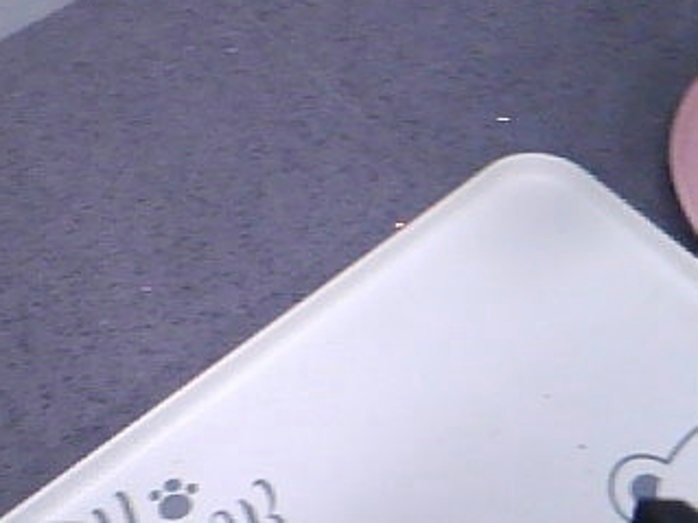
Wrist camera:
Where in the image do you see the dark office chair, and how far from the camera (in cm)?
Not visible.
Quick one: depth of the tray @ (423, 489), in cm?
46.7
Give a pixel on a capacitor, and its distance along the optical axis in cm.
Not in frame.
